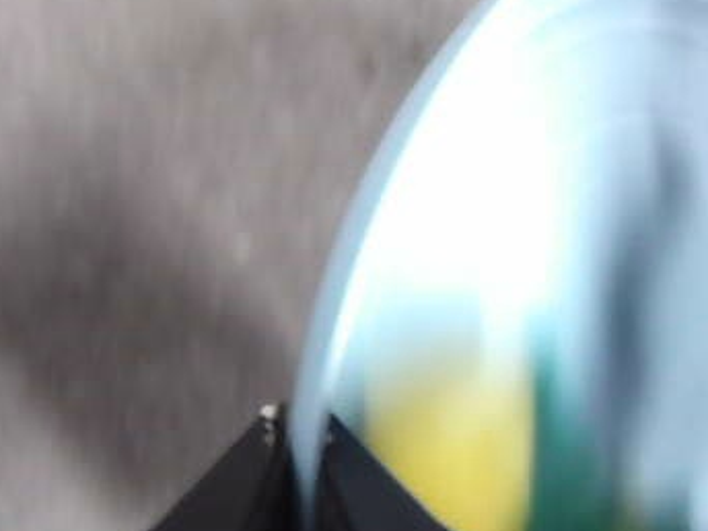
Input: Point (x=377, y=233) — depth? In cm, please. Roughly is fine.
Output: about 15 centimeters
Input: how far away is the light-blue plastic plate seen at (x=651, y=231) from the camera in this shot
In cm, please. Roughly is fine.
Output: about 20 centimeters
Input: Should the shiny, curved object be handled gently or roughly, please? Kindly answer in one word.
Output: Gently
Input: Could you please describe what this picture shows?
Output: A blurry close-up shows the curved edge of a shiny, pale blue object with yellow and green patches on it, above a grayish-brown surface, with dark gripper tips at the bottom.
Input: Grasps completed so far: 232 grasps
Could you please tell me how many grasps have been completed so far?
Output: So far, 232 grasps have been completed.
Input: Which of point (x=692, y=157) and point (x=97, y=223) is the camera farther from?
Output: point (x=97, y=223)
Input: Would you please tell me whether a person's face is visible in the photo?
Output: No, there isn't one.
